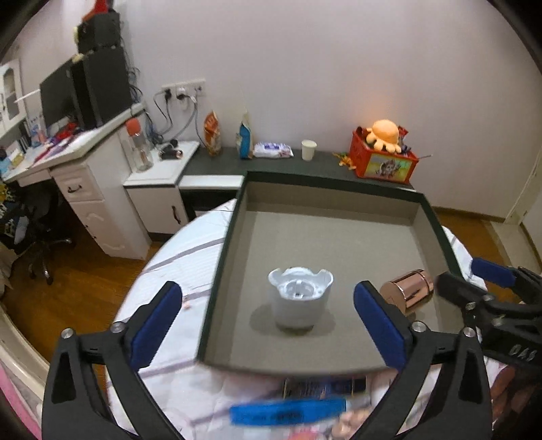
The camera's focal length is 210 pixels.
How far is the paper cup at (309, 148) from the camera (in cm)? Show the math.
Physical span ≈ 10.9 cm
Opposite edges: (309, 139), (309, 161)
Span in the image = 161 - 139 = 22 px
Depth = focal length · physical span / span in the image = 210 · 10.9 / 22 = 104.0 cm
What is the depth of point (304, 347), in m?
0.175
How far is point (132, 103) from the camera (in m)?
0.796
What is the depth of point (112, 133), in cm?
68.8
